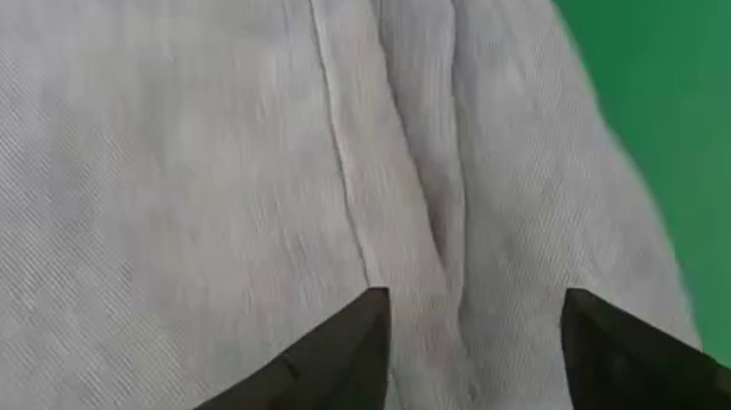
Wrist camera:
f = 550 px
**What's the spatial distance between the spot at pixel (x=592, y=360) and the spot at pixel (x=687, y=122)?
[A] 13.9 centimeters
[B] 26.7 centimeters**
[A]

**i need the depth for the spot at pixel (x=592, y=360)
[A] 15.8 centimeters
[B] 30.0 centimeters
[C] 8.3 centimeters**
[C]

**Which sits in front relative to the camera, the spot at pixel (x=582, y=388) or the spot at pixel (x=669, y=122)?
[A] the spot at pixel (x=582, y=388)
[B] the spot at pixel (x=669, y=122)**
[A]

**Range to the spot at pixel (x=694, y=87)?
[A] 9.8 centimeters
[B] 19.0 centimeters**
[B]

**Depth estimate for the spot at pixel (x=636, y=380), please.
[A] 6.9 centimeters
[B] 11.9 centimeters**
[A]

